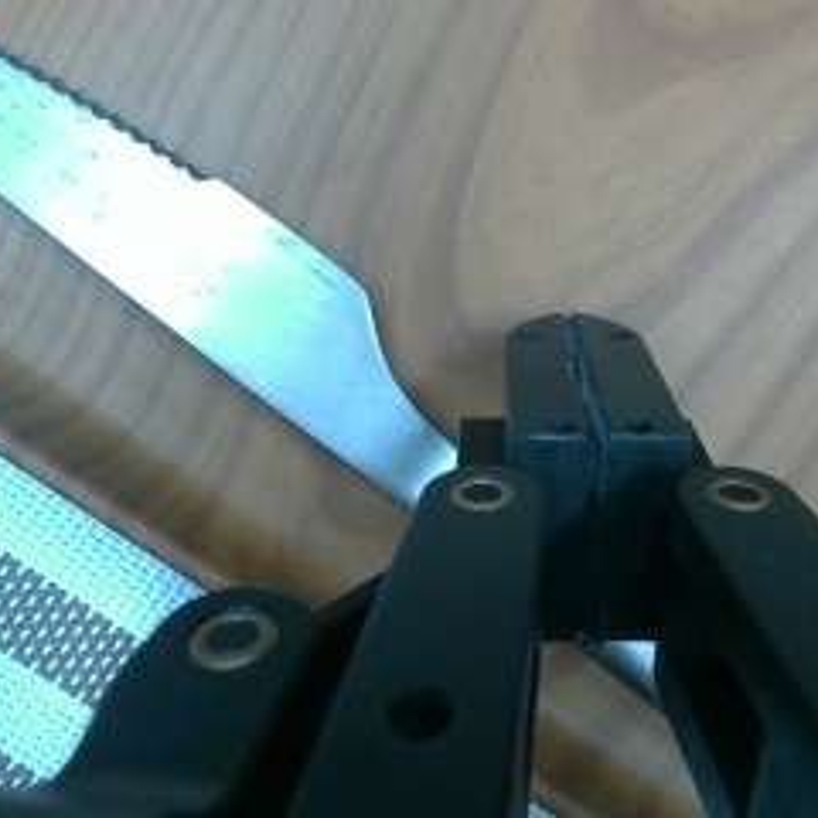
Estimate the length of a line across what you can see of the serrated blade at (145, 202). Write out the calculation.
True size ≈ 1.8 cm
Edges: (95, 269), (173, 166)
Size in pixels = sqrt((173 - 95)^2 + (269 - 166)^2) = 129 px
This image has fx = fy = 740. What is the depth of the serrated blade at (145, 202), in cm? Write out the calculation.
Distance from the camera = focal length * true size / size in pixels = 740 * 1.8 / 129 = 10.3 cm
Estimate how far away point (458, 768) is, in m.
0.05
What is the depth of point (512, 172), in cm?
11.1
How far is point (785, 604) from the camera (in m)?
0.06
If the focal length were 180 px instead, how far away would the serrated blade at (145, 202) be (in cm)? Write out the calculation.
Distance from the camera = focal length * true size / size in pixels = 180 * 1.8 / 129 = 2.5 cm
